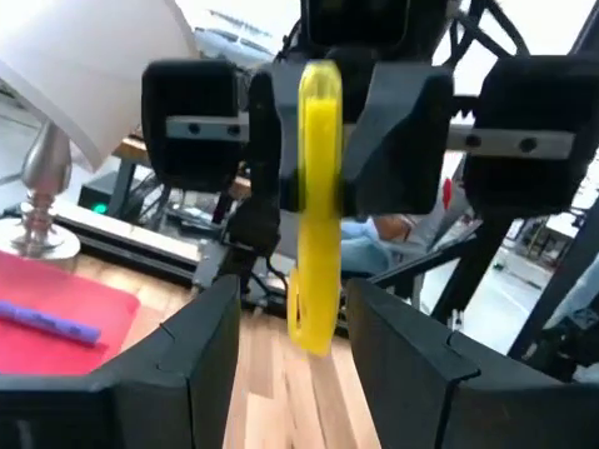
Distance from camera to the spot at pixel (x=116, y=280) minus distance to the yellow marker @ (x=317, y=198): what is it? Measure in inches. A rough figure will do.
19 inches
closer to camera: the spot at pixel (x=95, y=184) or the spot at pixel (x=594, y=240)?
the spot at pixel (x=95, y=184)
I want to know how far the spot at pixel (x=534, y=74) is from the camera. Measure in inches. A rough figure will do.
6 inches
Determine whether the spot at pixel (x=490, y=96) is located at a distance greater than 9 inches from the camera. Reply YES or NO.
NO
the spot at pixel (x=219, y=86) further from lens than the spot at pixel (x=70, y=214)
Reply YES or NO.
NO
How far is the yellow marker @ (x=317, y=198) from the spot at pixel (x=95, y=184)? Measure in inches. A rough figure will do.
83 inches
